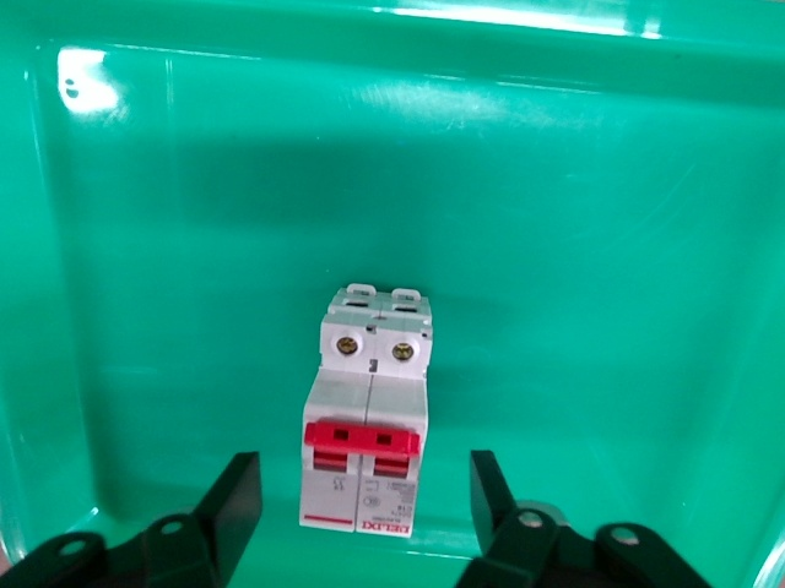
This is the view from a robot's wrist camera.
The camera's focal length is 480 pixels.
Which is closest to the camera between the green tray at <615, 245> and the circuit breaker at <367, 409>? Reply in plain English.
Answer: Out of the green tray at <615, 245> and the circuit breaker at <367, 409>, closest to the camera is the circuit breaker.
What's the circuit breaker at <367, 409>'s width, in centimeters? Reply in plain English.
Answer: From the image, the width of the circuit breaker at <367, 409> is estimated at 3.5 cm.
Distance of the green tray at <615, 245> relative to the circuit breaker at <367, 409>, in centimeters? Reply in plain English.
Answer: A straight line from the circuit breaker at <367, 409> to the green tray at <615, 245> would be 11.3 cm long.
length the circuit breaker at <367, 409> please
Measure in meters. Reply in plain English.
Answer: The length of the circuit breaker at <367, 409> is about 0.083 m.
